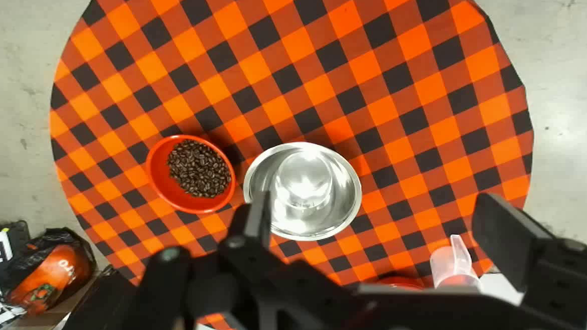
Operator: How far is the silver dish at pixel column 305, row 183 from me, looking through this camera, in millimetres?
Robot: Estimated at 686mm.
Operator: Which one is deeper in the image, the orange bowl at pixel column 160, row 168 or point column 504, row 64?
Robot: The orange bowl at pixel column 160, row 168, it's more distant.
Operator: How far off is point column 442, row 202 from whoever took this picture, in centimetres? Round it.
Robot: Roughly 68cm from the viewpoint.
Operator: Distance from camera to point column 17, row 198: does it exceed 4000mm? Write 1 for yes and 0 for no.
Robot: 0
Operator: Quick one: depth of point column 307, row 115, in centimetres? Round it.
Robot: Approximately 63cm.
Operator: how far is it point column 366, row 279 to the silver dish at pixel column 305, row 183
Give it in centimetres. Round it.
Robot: Roughly 28cm.
